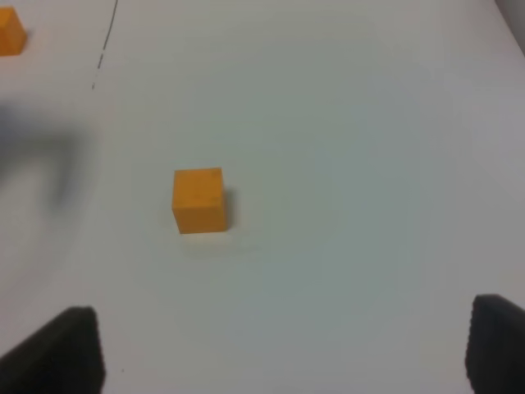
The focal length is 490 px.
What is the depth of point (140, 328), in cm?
35.8
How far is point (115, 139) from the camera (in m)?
0.480
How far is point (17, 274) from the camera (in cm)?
38.9
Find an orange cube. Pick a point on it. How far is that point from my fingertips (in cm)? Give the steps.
Where the fingertips would meet: pixel (280, 327), depth ~ 12.0 cm
Orange cube: pixel (198, 199), depth ~ 37.8 cm
Ahead = object depth - fingertip depth = 37.8 - 12.0 = 25.8 cm
Right of the fingertips ~ -5.2 cm
Down from the fingertips ~ -3.1 cm
Distance = sqrt(ahead**2 + right**2 + down**2) = sqrt(25.8**2 + (-5.2)**2 + (-3.1)**2) = 26.5 cm
